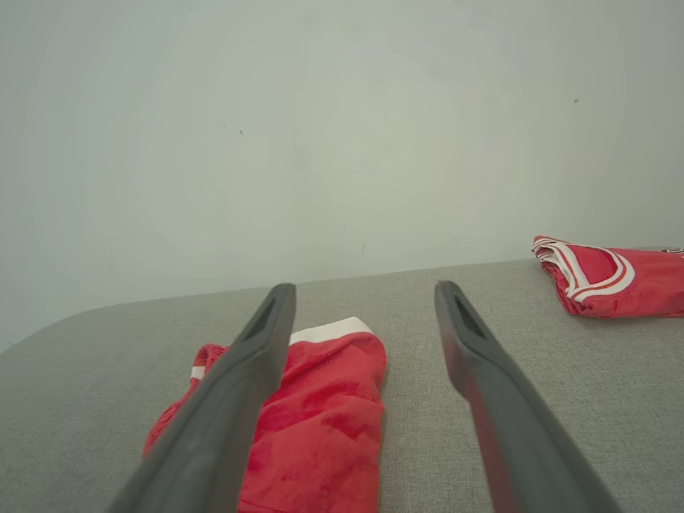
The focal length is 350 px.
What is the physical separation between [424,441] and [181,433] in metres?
0.208

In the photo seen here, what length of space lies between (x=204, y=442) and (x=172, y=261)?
82.5 centimetres

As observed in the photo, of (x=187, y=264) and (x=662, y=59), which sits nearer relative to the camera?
(x=662, y=59)

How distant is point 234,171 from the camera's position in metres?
0.715

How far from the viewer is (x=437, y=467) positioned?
208mm

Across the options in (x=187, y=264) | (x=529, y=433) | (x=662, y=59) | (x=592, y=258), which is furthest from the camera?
(x=187, y=264)

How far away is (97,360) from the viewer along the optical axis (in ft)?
1.368

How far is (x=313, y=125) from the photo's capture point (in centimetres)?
65.6

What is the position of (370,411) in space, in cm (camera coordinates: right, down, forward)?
(1.9, 10.2, 22.4)

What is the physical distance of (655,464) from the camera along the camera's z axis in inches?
6.94

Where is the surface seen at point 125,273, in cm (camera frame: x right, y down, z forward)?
(-49.1, 4.0, 84.7)

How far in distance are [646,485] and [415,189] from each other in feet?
1.791

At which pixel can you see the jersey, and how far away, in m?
[661,282], 0.297 m

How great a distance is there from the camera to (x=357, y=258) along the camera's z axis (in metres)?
0.716

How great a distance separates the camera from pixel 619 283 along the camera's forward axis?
30.4cm

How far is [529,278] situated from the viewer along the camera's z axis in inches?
16.30

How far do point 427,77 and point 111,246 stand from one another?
746 mm

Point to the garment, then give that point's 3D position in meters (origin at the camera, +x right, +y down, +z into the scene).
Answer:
(328, 420), at (-0.008, 0.099, 0.207)

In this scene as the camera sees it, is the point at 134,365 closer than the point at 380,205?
Yes
